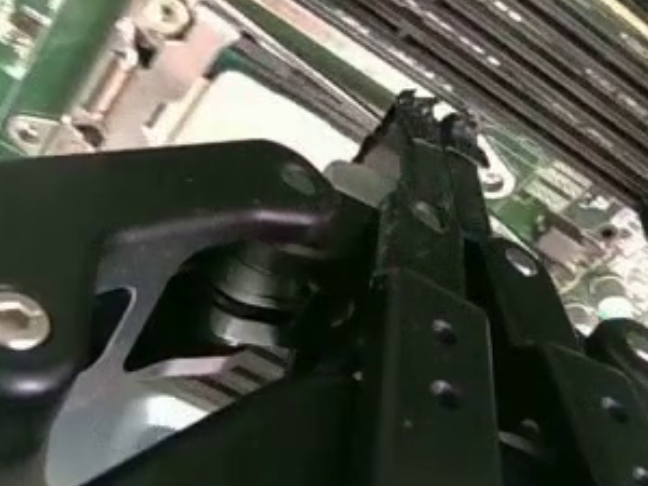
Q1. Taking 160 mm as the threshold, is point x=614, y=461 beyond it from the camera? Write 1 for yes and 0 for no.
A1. 0

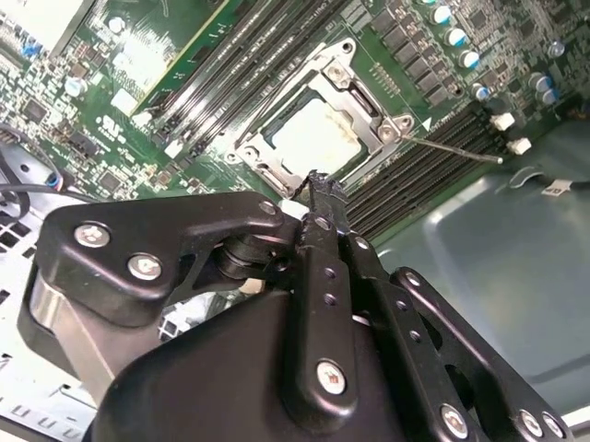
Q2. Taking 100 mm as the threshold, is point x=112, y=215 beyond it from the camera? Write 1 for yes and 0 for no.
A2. 0

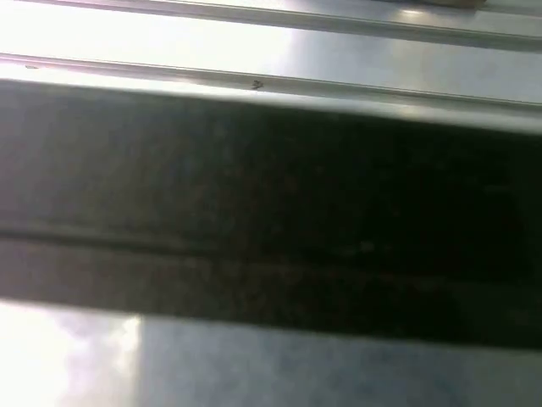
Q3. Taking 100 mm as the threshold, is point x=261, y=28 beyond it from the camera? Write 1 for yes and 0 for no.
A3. 1

